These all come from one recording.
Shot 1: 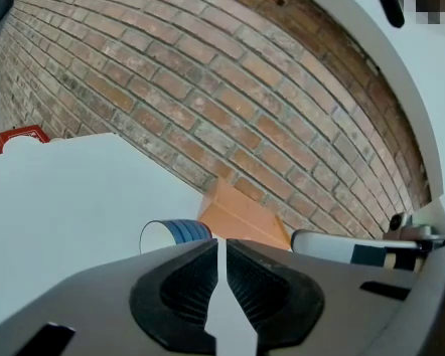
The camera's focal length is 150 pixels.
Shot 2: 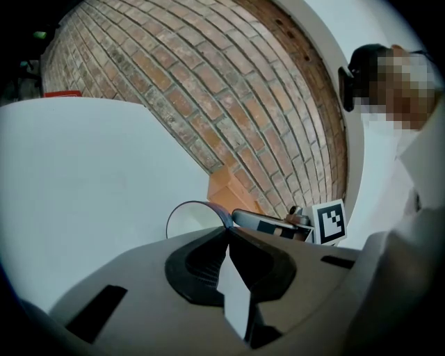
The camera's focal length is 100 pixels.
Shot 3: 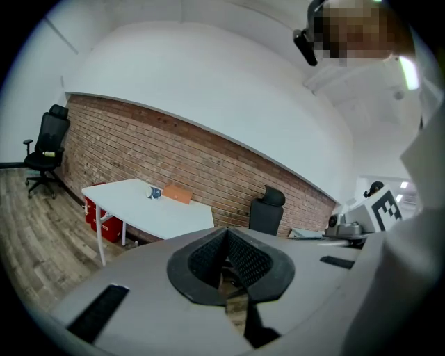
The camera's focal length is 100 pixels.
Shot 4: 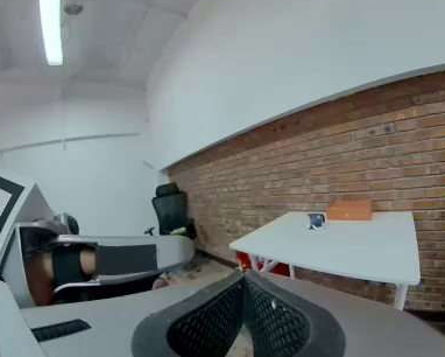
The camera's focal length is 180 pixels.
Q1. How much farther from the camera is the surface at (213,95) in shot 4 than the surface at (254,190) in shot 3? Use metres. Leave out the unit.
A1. 0.420

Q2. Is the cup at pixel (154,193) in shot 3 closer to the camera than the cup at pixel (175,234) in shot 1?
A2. No

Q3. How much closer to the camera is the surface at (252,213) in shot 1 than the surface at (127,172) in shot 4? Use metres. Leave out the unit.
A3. 2.373

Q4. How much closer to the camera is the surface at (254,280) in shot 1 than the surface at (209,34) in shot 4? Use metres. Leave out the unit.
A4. 1.362

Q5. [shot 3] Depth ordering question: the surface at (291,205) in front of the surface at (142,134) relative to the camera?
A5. No

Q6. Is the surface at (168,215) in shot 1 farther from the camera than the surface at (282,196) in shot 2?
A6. No

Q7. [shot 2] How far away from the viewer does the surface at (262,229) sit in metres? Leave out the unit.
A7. 0.148

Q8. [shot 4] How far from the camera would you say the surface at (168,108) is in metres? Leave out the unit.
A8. 2.319

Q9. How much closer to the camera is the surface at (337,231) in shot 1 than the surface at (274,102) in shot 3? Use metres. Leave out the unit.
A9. 0.415

